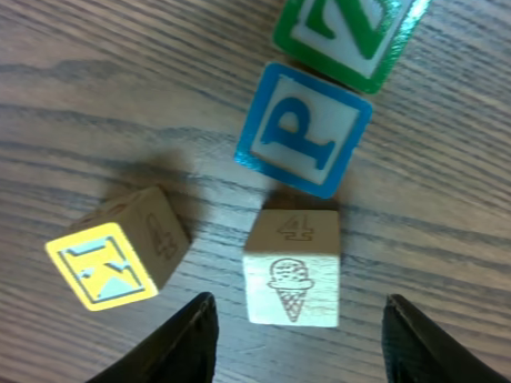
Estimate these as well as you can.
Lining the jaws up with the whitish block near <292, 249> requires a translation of 0.002 m left and 0.005 m up.
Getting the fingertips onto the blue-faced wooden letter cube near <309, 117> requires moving 0.003 m right, 0.047 m up and 0.021 m forward.
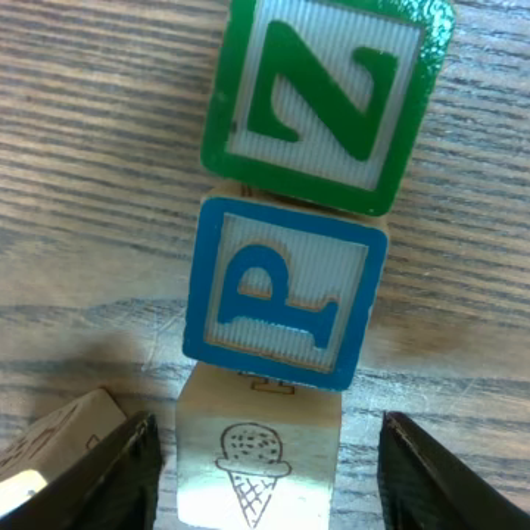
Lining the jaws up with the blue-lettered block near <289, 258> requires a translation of 0.004 m right and 0.040 m up.
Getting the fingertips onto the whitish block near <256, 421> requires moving 0.002 m left, 0.008 m up and 0.004 m back.
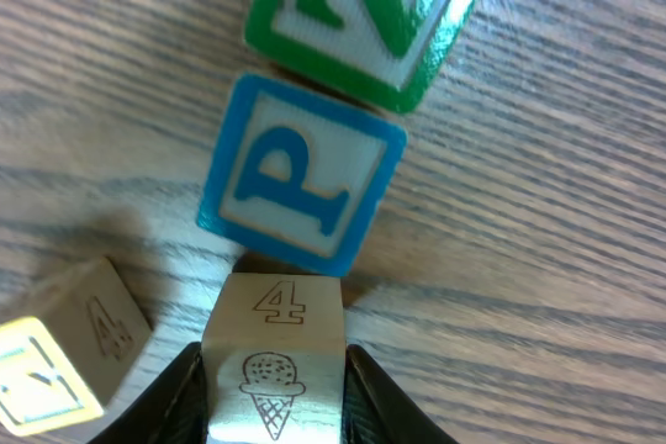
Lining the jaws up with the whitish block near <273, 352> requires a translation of 0.000 m right and 0.010 m up.
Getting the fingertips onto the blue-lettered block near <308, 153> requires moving 0.006 m right, 0.053 m up and 0.006 m back.
